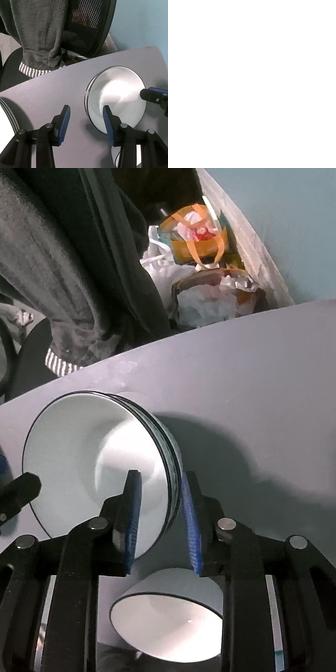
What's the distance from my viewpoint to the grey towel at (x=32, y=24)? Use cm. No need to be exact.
23 centimeters
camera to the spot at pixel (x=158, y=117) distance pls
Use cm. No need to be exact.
23 centimeters
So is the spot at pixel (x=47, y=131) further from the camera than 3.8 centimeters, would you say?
Yes
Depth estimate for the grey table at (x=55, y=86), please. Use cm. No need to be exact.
20 centimeters
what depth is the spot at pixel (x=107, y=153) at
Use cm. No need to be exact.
20 centimeters
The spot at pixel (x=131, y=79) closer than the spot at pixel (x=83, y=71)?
Yes
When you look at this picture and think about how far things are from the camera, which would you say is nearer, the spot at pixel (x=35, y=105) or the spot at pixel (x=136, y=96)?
The spot at pixel (x=136, y=96)
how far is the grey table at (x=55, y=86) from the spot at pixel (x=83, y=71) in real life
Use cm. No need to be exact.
7 centimeters
